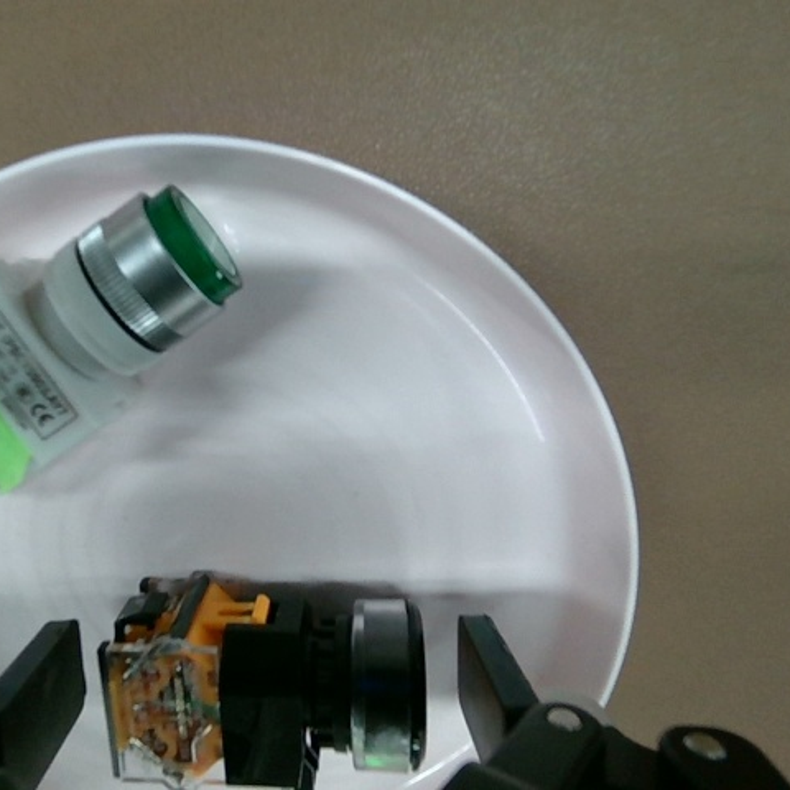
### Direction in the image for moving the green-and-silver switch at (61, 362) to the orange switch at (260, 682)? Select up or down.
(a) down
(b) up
a

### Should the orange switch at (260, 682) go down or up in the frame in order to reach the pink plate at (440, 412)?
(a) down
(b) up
b

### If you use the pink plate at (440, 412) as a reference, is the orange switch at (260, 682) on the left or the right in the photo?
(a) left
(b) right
a

